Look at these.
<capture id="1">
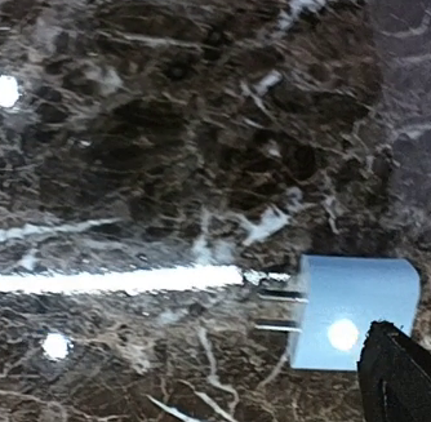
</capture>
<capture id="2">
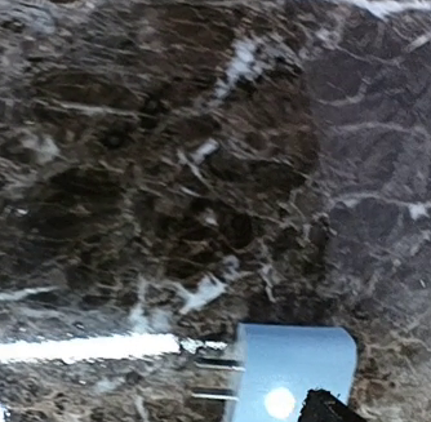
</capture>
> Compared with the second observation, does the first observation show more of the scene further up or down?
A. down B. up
A.
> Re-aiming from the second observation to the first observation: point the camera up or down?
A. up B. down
B.
